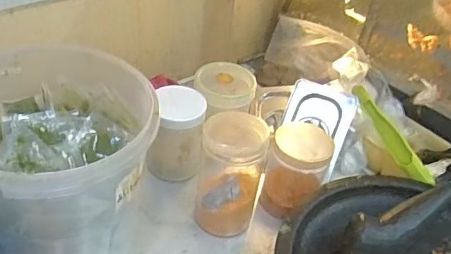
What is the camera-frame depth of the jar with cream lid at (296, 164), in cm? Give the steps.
Edge pixels: (307, 122), (283, 218)
Actual size across the view ≈ 15.4 cm
Size in the image = √((307 − 283)² + (218 − 122)²) = 99 px
Focal length ≈ 490 px
Depth = focal length × actual size ÷ size in the image = 490 × 15.4 ÷ 99 = 76.2 cm
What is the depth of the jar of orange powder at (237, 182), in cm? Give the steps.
Edge pixels: (239, 111), (218, 237)
Actual size across the view ≈ 18.7 cm
Size in the image = √((239 − 218)² + (237 − 111)²) = 128 px
Depth = focal length × actual size ÷ size in the image = 490 × 18.7 ÷ 128 = 71.6 cm
